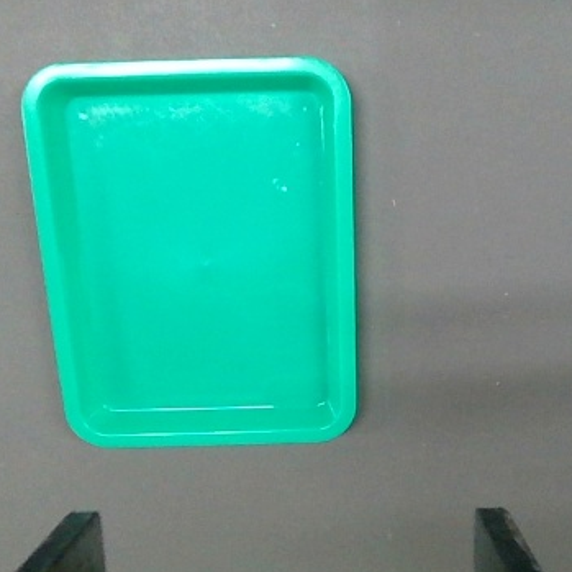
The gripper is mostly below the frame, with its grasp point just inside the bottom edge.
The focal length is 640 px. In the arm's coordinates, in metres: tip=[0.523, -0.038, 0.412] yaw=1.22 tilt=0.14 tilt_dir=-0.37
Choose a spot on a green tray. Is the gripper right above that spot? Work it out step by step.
Green tray: pixel (192, 181)
Going straight down, the gripper lands at: (320, 276)
Gap right in the picture ≈ -0.108 m
Gap up in the picture ≈ 0.086 m
Picture right, in the arm's axes = (cos(yaw), sin(yaw)) = (cos(1.22), sin(1.22)) = (0.344, 0.939)
Picture up, in the arm's axes = (-sin(yaw), cos(yaw)) = (-0.939, 0.344)
Move = gap right · picture right + gap up · picture up = -0.108 · (0.344, 0.939) + 0.086 · (-0.939, 0.344) = (-0.118, -0.072) m
Goal = tip + move = (0.523, -0.038) + (-0.118, -0.072) = (0.405, -0.110) m
Length of the move = √((-0.118)² + (-0.072)²) = 0.138 m
Lined up (within 0.02 m)? 0.138 ≥ 0.02, so no
